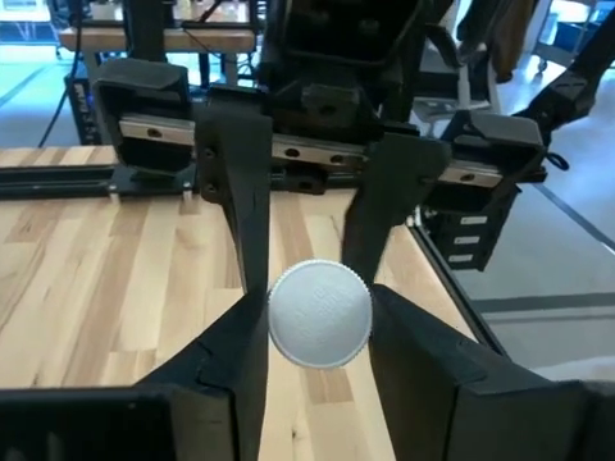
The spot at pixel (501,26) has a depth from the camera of 2111 millimeters.
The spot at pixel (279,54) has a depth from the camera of 168 millimeters.
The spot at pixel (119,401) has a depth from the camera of 34 millimeters.
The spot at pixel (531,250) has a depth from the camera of 2099 millimeters.
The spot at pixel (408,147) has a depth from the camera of 165 millimeters.
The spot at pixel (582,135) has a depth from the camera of 3447 millimeters.
